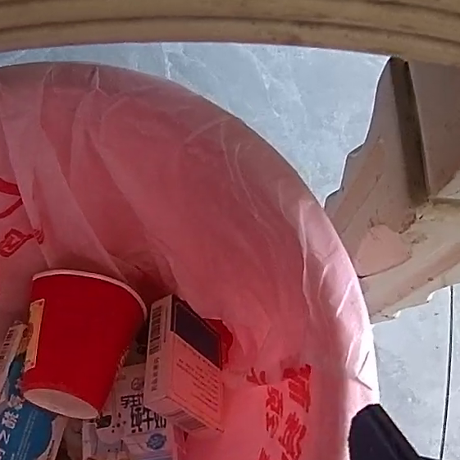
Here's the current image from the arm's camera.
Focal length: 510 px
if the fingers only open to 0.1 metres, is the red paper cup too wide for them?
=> no
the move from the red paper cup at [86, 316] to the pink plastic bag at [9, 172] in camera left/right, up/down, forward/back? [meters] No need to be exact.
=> left by 0.03 metres / up by 0.08 metres / back by 0.09 metres
